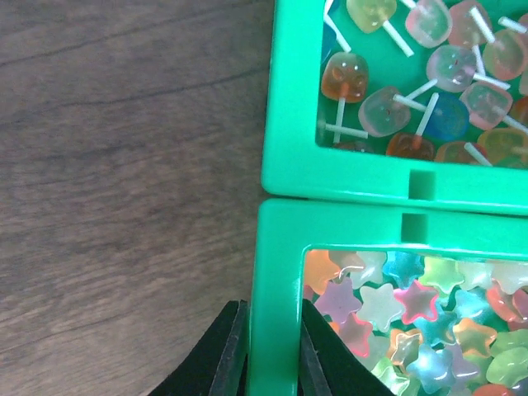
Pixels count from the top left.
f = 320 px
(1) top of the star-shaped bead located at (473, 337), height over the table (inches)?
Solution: 0.7 inches
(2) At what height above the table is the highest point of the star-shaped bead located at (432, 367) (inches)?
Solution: 0.7 inches
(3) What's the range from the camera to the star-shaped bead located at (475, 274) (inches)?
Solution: 5.5 inches
